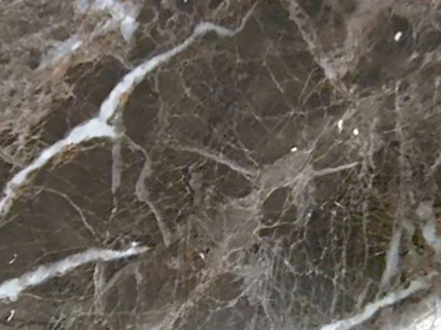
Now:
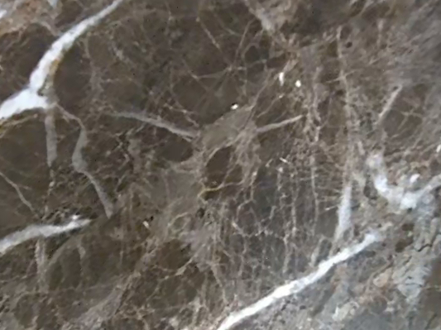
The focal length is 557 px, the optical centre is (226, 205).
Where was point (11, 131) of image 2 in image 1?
[79, 156]
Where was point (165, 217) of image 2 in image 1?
[221, 251]
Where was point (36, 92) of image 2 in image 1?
[105, 121]
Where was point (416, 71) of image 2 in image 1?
out of view
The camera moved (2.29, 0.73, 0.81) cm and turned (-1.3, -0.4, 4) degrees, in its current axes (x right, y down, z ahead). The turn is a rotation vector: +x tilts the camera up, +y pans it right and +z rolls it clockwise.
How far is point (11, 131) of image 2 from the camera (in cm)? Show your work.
In image 1: (79, 156)
Lens distortion: small
Without the rotation = (79, 156) rotated by (1.3, 0.4, -4) degrees = (79, 154)
Shift in x = 79 - 11 = 68 px
Pixels from centre = 79 - 226 = -147 px
Depth = (focal length × move right - pixels from centre × move ahead) / shift = (557 × 2.29 - (-147) × 0.81) / 68 = (1275.53 - (-119.07)) / 68 = 1394.6 / 68 = 20.5 cm
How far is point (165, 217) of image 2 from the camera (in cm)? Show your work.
In image 1: (221, 251)
Lens distortion: small
Without the rotation = (221, 251) rotated by (1.3, 0.4, -4) degrees = (228, 238)
Shift in x = 228 - 165 = 63 px
Pixels from centre = 228 - 226 = 2 px
Depth = (focal length × move right - pixels from centre × move ahead) / shift = (557 × 2.29 - 2 × 0.81) / 63 = (1275.53 - 1.62) / 63 = 1273.91 / 63 = 20.2 cm
